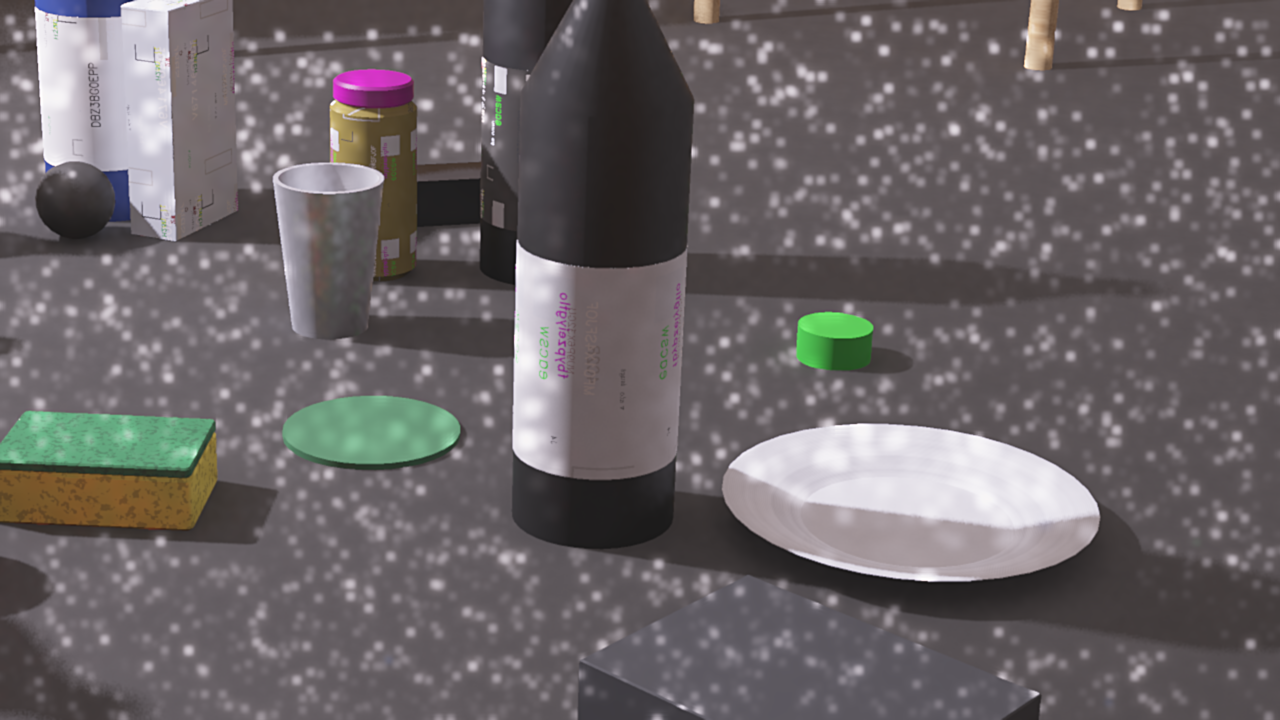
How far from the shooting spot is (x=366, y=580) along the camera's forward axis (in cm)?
109.1

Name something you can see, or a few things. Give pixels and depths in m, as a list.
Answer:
- cup (329, 245): 1.383 m
- sponge (107, 470): 1.123 m

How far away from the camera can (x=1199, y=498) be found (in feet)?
4.032

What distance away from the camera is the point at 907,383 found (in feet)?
4.529

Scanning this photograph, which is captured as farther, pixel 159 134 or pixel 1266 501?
pixel 159 134

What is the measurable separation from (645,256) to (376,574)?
0.693 ft

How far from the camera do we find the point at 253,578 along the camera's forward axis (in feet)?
3.570

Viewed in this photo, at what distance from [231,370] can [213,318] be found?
98 millimetres

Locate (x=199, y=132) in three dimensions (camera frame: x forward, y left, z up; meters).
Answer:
(1.597, 0.325, 0.168)

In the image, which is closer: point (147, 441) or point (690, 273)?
point (147, 441)

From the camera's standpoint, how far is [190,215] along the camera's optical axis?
1.604 meters

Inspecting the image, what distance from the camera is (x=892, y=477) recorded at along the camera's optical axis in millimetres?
1229

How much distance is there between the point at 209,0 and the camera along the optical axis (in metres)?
1.580

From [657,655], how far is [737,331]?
525mm

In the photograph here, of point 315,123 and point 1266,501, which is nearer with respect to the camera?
point 1266,501

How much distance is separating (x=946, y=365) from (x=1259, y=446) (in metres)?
0.210

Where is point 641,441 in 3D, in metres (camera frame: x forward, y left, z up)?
(1.121, -0.001, -0.042)

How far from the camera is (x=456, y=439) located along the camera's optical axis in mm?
1256
